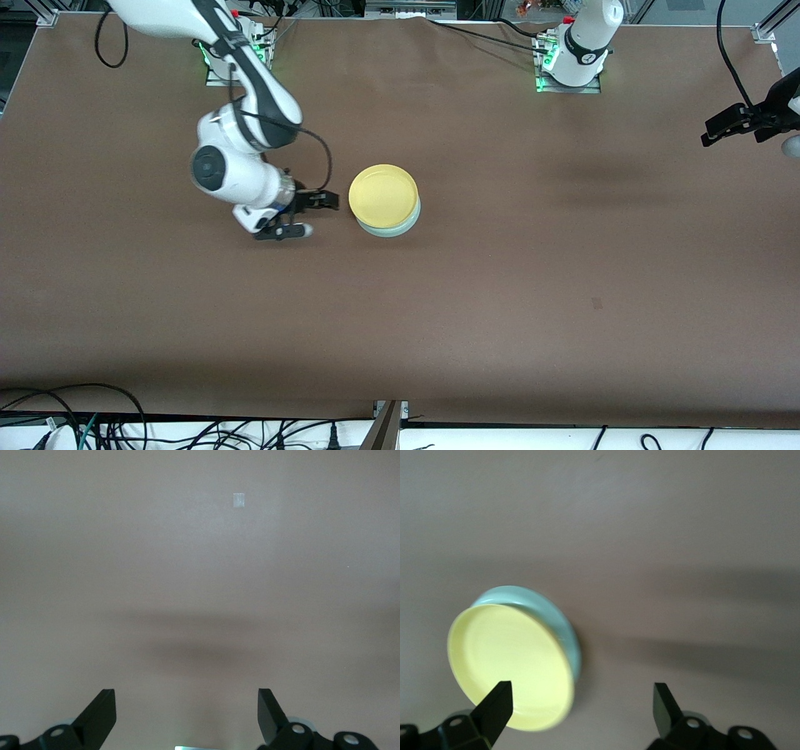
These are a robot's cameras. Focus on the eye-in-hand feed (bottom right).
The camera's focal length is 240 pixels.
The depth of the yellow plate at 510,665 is 33 centimetres.
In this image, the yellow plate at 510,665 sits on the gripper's left.
